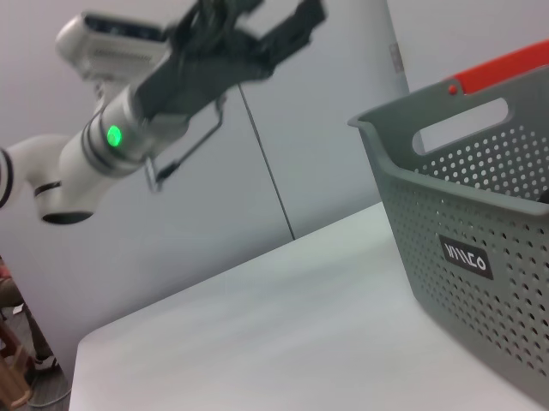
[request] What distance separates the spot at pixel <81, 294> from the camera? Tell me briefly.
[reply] About 79.1 cm from the camera.
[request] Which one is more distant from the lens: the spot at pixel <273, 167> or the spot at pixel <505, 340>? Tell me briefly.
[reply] The spot at pixel <273, 167> is further away.
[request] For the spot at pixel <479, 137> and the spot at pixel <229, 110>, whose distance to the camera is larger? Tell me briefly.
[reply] The spot at pixel <229, 110> lies farther out.
